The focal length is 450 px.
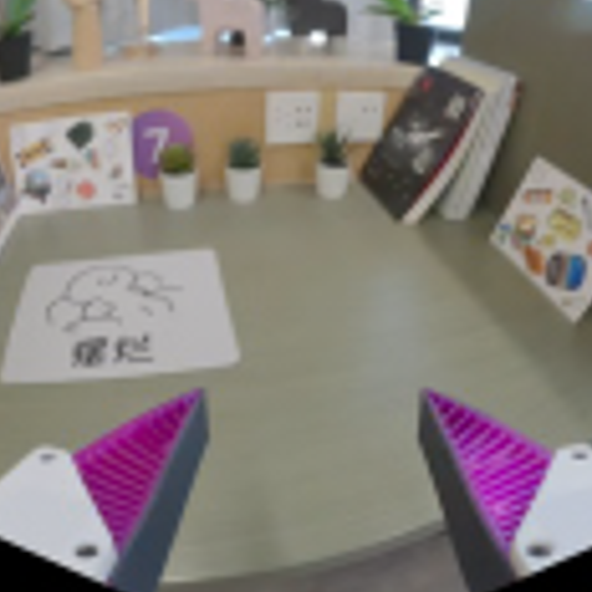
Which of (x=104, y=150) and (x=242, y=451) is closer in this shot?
(x=242, y=451)

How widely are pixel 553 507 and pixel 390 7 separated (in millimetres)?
806

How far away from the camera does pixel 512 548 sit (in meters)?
0.071

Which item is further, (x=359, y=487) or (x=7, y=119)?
(x=7, y=119)

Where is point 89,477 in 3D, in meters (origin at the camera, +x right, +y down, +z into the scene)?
(-0.052, 0.048, 0.099)

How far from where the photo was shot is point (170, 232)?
62.6 cm

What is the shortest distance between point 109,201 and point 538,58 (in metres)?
0.703

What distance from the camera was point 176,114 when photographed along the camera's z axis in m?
0.639

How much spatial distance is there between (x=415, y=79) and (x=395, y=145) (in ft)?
0.420

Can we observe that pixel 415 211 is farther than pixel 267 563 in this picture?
Yes

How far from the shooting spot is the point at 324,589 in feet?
2.909

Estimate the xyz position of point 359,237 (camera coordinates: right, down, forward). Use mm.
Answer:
(92, -83, 635)

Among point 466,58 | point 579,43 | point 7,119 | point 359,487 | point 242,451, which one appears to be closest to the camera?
point 359,487

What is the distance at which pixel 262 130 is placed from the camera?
2.264 ft

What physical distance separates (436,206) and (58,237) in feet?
1.960

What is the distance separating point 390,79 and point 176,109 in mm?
364

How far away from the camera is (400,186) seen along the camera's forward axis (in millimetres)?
682

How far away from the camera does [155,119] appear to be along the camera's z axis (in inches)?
25.01

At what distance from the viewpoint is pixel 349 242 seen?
622 millimetres

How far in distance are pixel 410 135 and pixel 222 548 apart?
2.093ft

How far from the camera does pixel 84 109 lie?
59.2 centimetres

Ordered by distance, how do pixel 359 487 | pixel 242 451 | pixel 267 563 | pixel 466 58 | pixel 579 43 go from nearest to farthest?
pixel 267 563, pixel 359 487, pixel 242 451, pixel 579 43, pixel 466 58

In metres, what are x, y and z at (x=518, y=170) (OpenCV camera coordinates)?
(0.348, -0.185, 0.617)
